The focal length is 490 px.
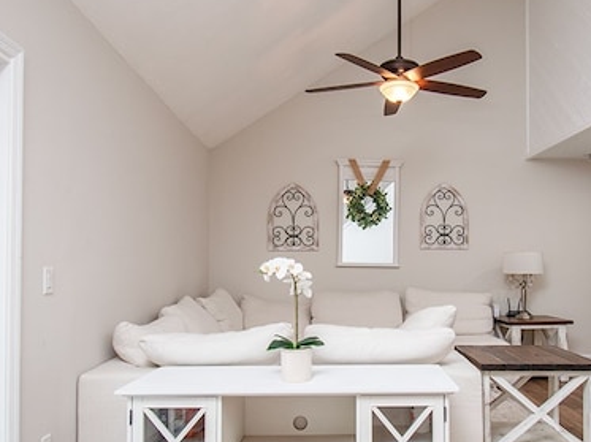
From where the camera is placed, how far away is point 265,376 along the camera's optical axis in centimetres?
214

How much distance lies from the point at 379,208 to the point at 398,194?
1.29ft

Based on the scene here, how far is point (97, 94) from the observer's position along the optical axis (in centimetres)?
277

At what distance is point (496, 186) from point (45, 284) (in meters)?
4.45

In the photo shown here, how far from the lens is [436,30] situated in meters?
5.36

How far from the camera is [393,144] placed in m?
5.29

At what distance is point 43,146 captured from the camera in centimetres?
225

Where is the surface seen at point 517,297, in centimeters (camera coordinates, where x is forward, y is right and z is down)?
(501, 244, 84)

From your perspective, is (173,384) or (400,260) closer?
(173,384)

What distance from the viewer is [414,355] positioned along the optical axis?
2.28m

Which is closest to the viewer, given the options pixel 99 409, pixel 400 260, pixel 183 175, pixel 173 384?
pixel 173 384

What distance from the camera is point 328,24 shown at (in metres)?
4.27

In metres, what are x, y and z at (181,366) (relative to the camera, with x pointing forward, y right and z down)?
(2.35, -0.53, 0.70)

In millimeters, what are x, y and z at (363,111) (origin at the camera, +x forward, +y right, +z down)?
(5346, 773, -1180)

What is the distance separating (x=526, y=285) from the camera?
4955 mm

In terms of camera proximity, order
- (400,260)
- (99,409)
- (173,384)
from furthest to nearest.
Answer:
(400,260)
(99,409)
(173,384)

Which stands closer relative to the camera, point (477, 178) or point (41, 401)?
point (41, 401)

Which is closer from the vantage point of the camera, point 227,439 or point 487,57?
point 227,439

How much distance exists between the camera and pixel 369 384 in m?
1.95

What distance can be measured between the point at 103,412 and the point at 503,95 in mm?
4834

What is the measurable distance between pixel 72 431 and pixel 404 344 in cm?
161

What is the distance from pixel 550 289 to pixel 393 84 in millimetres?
3226

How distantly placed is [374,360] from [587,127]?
3.00 meters
